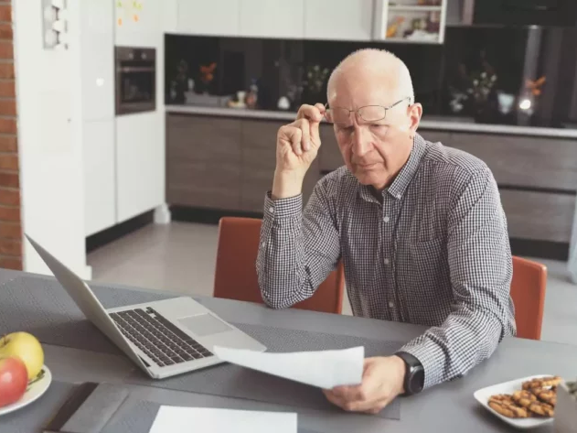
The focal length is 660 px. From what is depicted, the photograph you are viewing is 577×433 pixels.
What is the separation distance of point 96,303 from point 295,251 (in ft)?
1.79

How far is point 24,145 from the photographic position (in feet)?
9.33

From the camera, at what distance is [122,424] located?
0.97 meters

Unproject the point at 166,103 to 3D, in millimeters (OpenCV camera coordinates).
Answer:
(-931, -861, 5021)

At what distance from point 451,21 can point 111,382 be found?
4198 mm

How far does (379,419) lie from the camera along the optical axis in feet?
3.31

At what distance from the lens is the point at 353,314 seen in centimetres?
176

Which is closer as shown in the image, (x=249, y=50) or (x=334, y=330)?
(x=334, y=330)

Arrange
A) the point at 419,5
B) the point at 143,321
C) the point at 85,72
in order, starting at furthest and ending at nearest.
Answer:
the point at 419,5 > the point at 85,72 > the point at 143,321

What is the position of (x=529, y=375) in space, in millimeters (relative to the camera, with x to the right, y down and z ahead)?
(431, 284, 1181)

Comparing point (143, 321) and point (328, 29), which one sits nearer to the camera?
point (143, 321)

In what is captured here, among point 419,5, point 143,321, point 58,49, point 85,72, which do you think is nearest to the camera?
point 143,321

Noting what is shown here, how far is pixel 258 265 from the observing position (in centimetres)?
153

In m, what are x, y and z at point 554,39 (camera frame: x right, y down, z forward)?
(1.90, -1.26, 4.74)

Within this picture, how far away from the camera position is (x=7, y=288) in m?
1.49

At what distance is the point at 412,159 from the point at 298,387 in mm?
687

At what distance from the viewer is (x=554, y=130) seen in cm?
429

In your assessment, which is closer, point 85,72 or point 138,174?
point 85,72

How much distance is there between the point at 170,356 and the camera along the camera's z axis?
1178mm

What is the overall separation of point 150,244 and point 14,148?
1.78 meters

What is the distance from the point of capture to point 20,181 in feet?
9.37

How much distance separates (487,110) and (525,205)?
889 mm

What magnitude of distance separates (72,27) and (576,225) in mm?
3138
